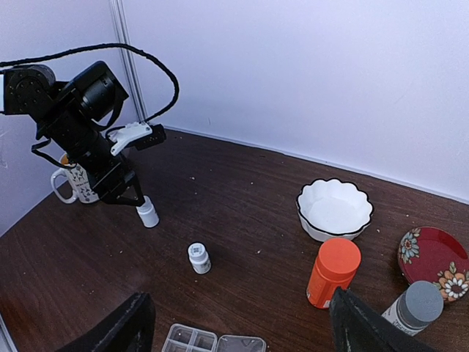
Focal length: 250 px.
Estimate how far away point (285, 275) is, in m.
0.358
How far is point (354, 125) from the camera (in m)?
0.513
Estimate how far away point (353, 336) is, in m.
0.074
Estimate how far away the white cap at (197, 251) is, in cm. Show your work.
Physical size ≈ 3.0 cm
Edge pixels: (195, 242), (200, 262)
Size in pixels = √((200 − 195)² + (262 − 242)²) = 21 px
Depth = focal length × physical size / size in pixels = 250 × 3.0 / 21 = 35.7 cm
